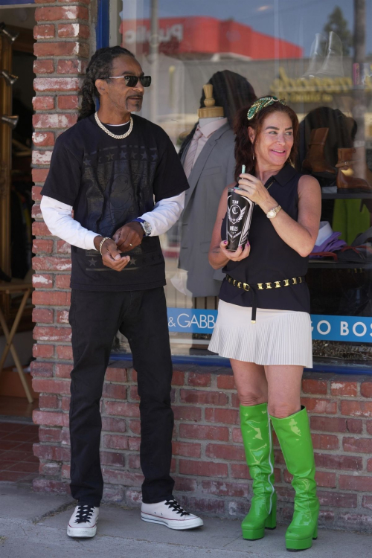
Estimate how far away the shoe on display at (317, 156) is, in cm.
828.9
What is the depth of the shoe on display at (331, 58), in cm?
834.4
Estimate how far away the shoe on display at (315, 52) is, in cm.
844.5
